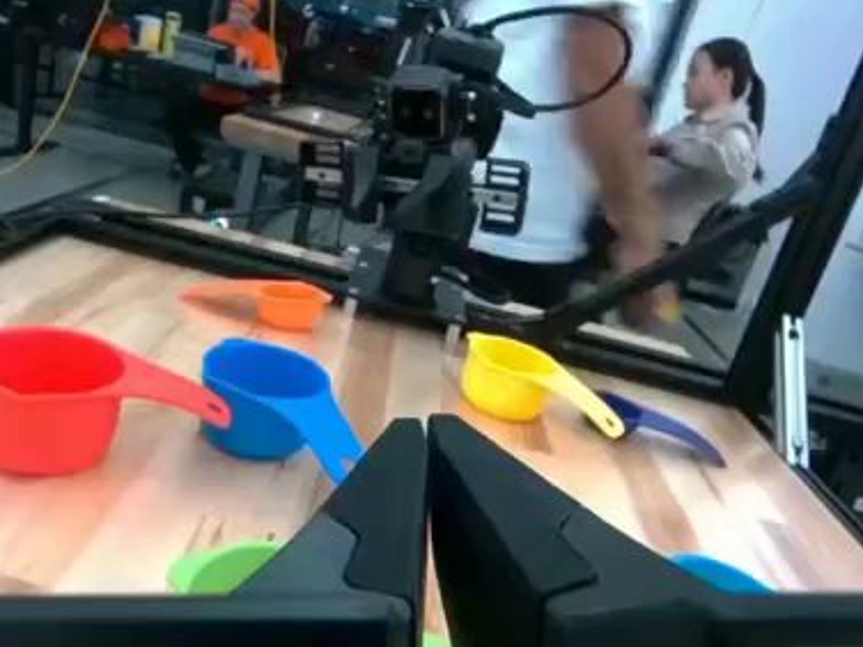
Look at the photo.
Operator: To increase the gap between the red cup at (x=51, y=377) and the medium blue cup at (x=285, y=379) by moving only the red cup at (x=51, y=377), do I sweep it left or right in the image?
Robot: Left
Operator: Would cropping away the right half of the photo leave the red cup at (x=51, y=377) in it?
Robot: Yes
